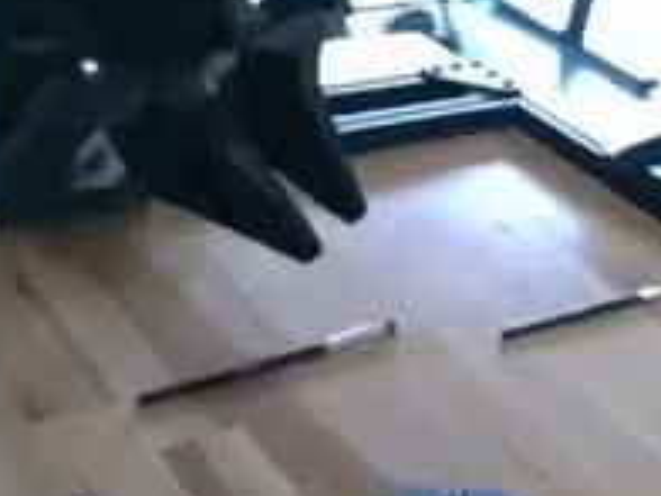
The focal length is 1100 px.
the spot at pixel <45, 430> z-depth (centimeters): 49.5
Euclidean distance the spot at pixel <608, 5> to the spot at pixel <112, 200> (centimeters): 362.3
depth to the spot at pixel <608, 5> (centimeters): 400.6
